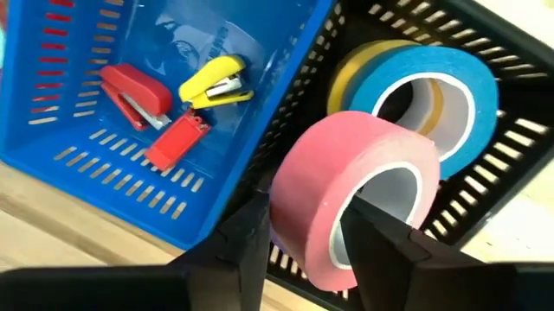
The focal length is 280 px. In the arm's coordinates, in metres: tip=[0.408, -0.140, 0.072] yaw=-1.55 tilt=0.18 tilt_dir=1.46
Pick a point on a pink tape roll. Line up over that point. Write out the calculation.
Pink tape roll: pixel (347, 187)
Where the gripper would land: (310, 202)
Offset right in the image ≈ 0.012 m
Offset up in the image ≈ 0.018 m
Image right, in the arm's axes = (cos(yaw), sin(yaw)) = (cos(-1.55), sin(-1.55)) = (0.021, -1.000)
Image up, in the arm's axes = (-sin(yaw), cos(yaw)) = (1.000, 0.021)
Move = offset right · image right + offset up · image up = 0.012 · (0.021, -1.000) + 0.018 · (1.000, 0.021) = (0.018, -0.012) m
Goal = tip + move = (0.408, -0.140) + (0.018, -0.012) = (0.426, -0.152) m
Distance to move = √(0.018² + (-0.012)²) = 0.022 m
Lined up already (within 0.02 m)? 0.022 ≥ 0.02, so no
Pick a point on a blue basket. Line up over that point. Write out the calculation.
Blue basket: pixel (112, 173)
Where the gripper would land: (310, 202)
Offset right in the image ≈ -0.117 m
Offset up in the image ≈ -0.010 m, ignoring height (the point only appears above the landing spot because of the viewpoint)
Image right, in the arm's axes = (cos(yaw), sin(yaw)) = (cos(-1.55), sin(-1.55)) = (0.021, -1.000)
Image up, in the arm's axes = (-sin(yaw), cos(yaw)) = (1.000, 0.021)
Move = offset right · image right + offset up · image up = -0.117 · (0.021, -1.000) + (-0.010) · (1.000, 0.021) = (-0.012, 0.117) m
Goal = tip + move = (0.408, -0.140) + (-0.012, 0.117) = (0.396, -0.023) m
Distance to move = √((-0.012)² + 0.117²) = 0.118 m
Lined up already (within 0.02 m)? 0.118 ≥ 0.02, so no
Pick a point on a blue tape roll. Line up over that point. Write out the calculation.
Blue tape roll: pixel (450, 86)
Where the gripper would land: (310, 202)
Offset right in the image ≈ 0.052 m
Offset up in the image ≈ 0.043 m
Image right, in the arm's axes = (cos(yaw), sin(yaw)) = (cos(-1.55), sin(-1.55)) = (0.021, -1.000)
Image up, in the arm's axes = (-sin(yaw), cos(yaw)) = (1.000, 0.021)
Move = offset right · image right + offset up · image up = 0.052 · (0.021, -1.000) + 0.043 · (1.000, 0.021) = (0.044, -0.051) m
Goal = tip + move = (0.408, -0.140) + (0.044, -0.051) = (0.452, -0.191) m
Distance to move = √(0.044² + (-0.051)²) = 0.067 m
Lined up already (within 0.02 m)? 0.067 ≥ 0.02, so no
